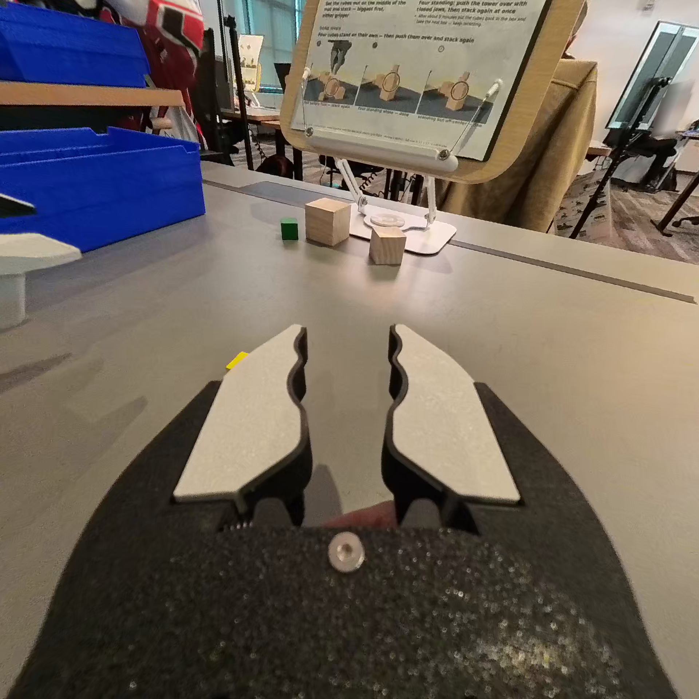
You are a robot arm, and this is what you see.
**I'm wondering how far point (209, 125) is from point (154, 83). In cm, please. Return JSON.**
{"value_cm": 59.0}

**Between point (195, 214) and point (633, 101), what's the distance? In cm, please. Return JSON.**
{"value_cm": 174.4}

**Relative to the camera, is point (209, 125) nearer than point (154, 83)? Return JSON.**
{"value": false}

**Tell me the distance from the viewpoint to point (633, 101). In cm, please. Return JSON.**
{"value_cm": 118.1}

